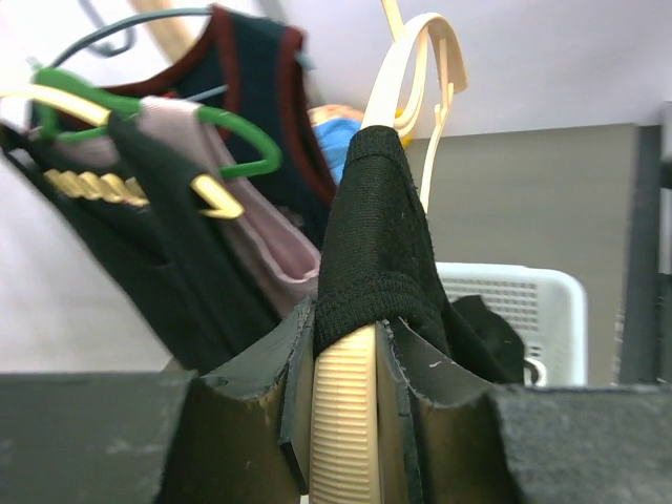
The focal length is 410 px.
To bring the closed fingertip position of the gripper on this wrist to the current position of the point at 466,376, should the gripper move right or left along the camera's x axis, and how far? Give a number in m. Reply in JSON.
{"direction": "right", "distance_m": 0.023}

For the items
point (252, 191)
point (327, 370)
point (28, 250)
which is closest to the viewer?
point (327, 370)

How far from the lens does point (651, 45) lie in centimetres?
66.6

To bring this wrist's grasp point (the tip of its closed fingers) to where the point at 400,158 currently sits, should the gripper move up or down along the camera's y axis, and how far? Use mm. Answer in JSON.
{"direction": "up", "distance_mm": 52}

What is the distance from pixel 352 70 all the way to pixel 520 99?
1.230 feet

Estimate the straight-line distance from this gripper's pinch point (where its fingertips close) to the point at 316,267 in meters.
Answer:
0.280

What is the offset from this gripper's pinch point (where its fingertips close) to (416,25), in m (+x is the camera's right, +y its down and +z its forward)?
(0.035, -0.127, 0.044)

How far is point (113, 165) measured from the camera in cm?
37.1

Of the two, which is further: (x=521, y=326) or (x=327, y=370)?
(x=521, y=326)

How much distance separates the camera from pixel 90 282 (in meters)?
0.651

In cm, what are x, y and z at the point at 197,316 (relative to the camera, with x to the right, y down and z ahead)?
(-13.8, 6.2, 39.4)

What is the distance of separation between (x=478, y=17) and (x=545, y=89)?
0.188m

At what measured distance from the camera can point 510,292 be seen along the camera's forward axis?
0.504 m

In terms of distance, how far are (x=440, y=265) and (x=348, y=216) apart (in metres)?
0.435

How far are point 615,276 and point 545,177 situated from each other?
23.9 cm

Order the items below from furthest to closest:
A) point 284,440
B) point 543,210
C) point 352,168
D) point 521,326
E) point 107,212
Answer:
1. point 543,210
2. point 521,326
3. point 107,212
4. point 352,168
5. point 284,440

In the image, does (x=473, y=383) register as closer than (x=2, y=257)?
Yes

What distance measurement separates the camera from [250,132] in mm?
313

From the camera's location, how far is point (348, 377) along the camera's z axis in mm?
106

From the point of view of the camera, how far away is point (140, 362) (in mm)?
731

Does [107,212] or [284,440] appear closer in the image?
[284,440]

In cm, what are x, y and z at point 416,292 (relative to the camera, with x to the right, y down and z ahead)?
(2.3, 1.2, 12.6)

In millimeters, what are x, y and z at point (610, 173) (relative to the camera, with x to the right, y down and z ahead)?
(448, -131, 675)

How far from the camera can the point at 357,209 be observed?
0.423 ft

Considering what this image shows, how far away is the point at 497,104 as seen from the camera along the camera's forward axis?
844mm

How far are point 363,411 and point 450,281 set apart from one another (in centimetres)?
45.8
